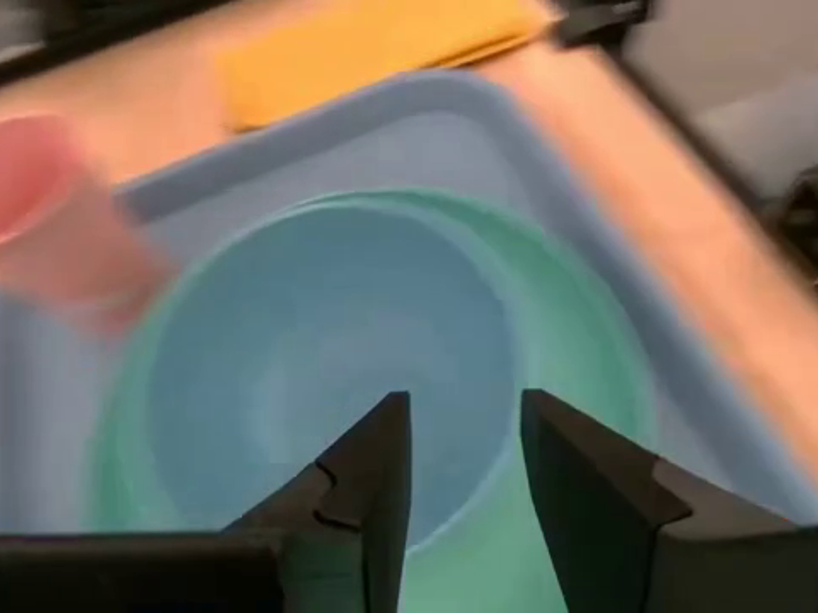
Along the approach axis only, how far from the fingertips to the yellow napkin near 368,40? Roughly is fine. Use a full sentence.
Along where the gripper points, the separation between its tips and the yellow napkin near 368,40 is 37 cm.

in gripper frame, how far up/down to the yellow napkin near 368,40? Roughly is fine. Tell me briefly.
Move 11 cm up.

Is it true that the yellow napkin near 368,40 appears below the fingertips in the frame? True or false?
False.

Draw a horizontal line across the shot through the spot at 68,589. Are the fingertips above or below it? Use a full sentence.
In the shot, the fingertips are above the spot at 68,589.

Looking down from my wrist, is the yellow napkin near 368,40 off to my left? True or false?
True

